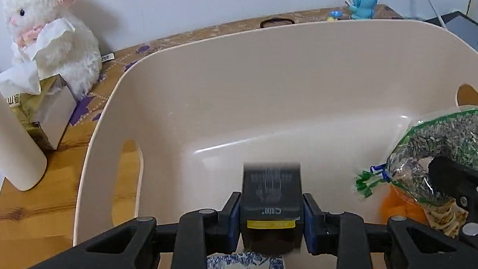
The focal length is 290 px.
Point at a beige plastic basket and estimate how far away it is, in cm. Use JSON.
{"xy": [326, 97], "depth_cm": 28.1}
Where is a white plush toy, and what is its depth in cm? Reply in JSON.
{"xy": [48, 36], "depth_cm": 30.0}
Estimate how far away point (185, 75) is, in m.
0.24
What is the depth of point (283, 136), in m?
0.29
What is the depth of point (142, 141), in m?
0.21
